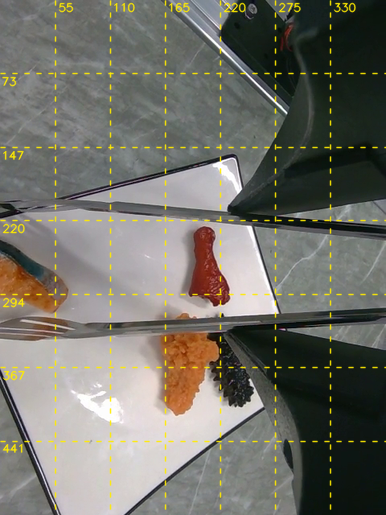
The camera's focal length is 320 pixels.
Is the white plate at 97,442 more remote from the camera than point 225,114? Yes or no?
no
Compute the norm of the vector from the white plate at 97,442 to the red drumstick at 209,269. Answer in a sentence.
As the crow flies, the white plate at 97,442 to the red drumstick at 209,269 is 5.7 inches.
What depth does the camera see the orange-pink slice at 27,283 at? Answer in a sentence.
The range from the camera to the orange-pink slice at 27,283 is 7.5 inches.
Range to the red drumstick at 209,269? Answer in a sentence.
The camera is separated from the red drumstick at 209,269 by 9.8 inches.
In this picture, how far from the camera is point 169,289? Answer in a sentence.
The camera is separated from point 169,289 by 9.7 inches.
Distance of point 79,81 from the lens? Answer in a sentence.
Looking through the camera, point 79,81 is about 9.3 inches away.
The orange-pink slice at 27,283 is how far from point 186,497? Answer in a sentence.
The real-world distance between point 186,497 and the orange-pink slice at 27,283 is approximately 8.3 inches.
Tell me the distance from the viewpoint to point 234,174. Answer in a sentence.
The camera is separated from point 234,174 by 10.4 inches.
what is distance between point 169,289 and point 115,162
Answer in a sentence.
The straight-line distance between point 169,289 and point 115,162 is 4.3 inches.
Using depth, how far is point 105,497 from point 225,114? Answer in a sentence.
A straight line from point 105,497 to point 225,114 would be 12.7 inches long.
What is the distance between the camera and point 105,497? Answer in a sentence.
The range from the camera to point 105,497 is 8.1 inches.
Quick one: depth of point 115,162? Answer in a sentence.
Measured from the camera, point 115,162 is 9.7 inches away.
